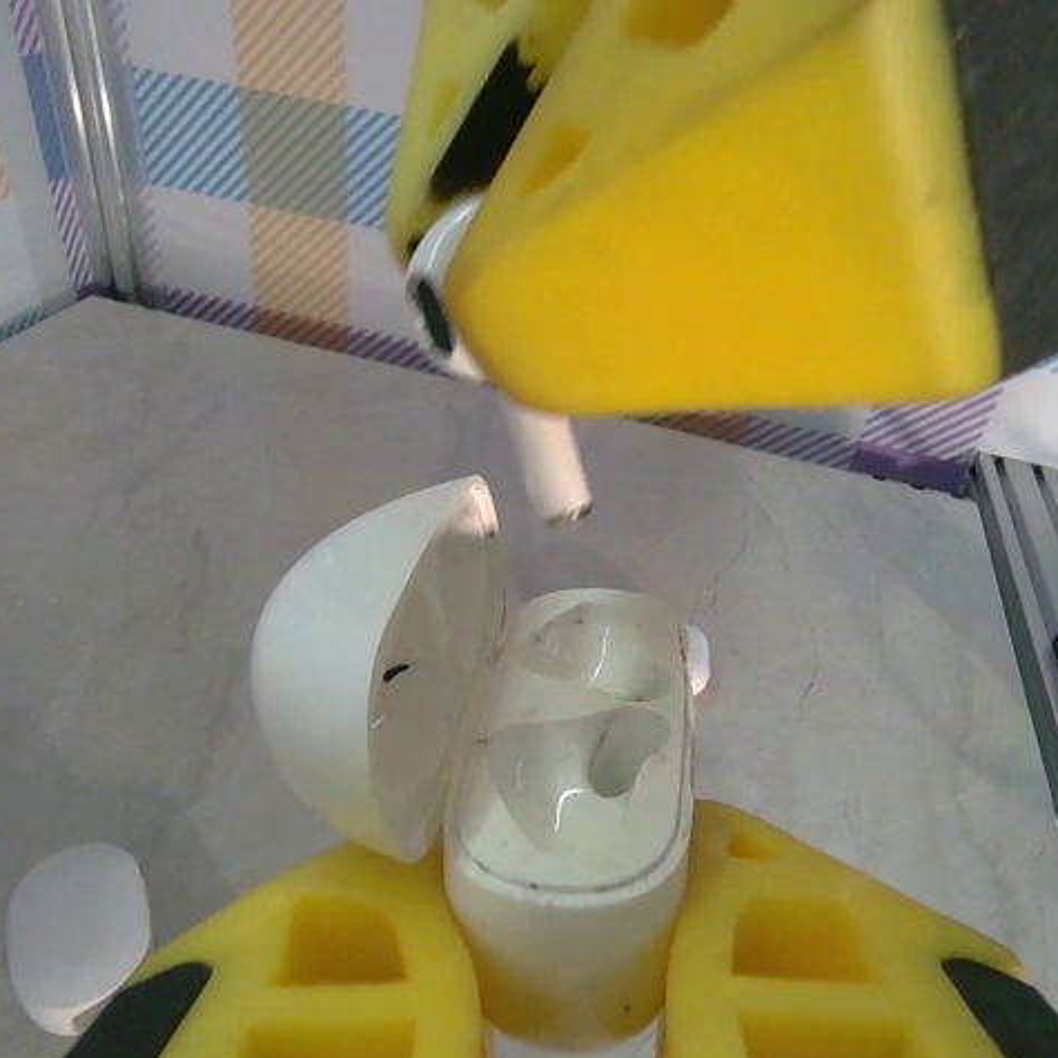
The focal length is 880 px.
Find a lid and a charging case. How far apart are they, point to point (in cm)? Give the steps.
Lid: at (379, 629), depth: about 6.5 cm
Charging case: at (424, 713), depth: about 7.1 cm
Gap across the image: about 0.8 cm
Depth gap = 7.1 - 6.5 = 0.6 cm
Total distance = sqrt(gap across the image^2 + depth gap^2) = sqrt(0.8^2 + 0.6^2) = 1.0 cm
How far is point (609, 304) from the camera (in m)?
0.062
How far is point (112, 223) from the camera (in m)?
0.724
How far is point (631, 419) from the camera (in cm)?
65.4
